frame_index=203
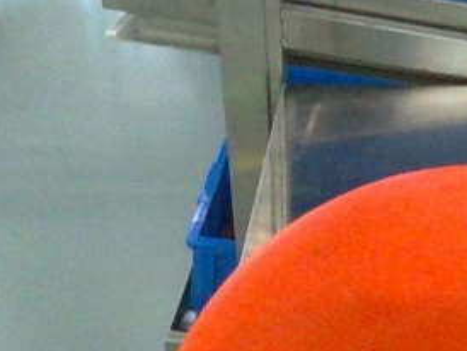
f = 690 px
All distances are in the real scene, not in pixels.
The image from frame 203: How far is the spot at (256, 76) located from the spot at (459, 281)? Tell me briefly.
It's about 26.7 in.

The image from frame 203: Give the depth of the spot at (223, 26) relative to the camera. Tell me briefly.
28.1 in, roughly.

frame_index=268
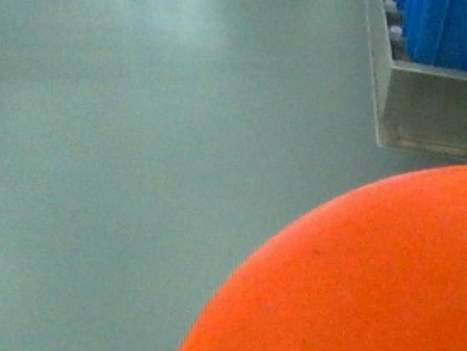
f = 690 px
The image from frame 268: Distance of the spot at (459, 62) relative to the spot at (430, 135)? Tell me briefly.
Best guess: 3.8 in.

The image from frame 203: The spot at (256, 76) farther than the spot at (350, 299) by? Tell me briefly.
Just about 26.2 in.

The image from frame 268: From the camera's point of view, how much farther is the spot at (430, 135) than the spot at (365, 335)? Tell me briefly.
Something like 29.3 in.

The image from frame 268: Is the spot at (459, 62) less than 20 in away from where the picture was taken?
no

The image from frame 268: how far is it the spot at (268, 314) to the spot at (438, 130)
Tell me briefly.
Close to 30.4 in.

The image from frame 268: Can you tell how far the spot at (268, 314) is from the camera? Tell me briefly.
3.1 in from the camera.

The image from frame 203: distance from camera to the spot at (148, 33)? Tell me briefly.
Maybe 31.2 in.

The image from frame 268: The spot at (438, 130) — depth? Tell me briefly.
Around 31.9 in.

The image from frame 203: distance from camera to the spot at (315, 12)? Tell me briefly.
28.4 in or so.

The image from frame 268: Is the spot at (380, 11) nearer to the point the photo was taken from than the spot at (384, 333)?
no

